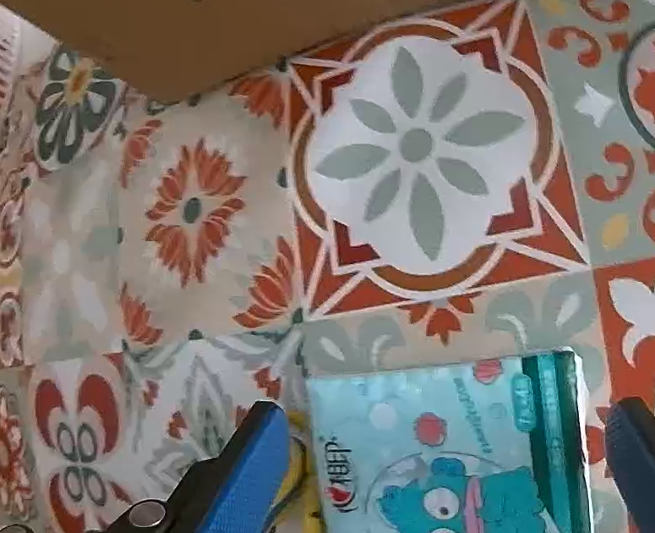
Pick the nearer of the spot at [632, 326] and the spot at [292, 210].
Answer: The spot at [632, 326]
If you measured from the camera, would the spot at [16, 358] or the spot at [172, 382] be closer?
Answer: The spot at [172, 382]
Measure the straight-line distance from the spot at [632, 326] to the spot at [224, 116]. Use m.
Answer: 0.168 metres
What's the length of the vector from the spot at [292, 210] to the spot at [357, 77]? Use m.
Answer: 0.052 metres
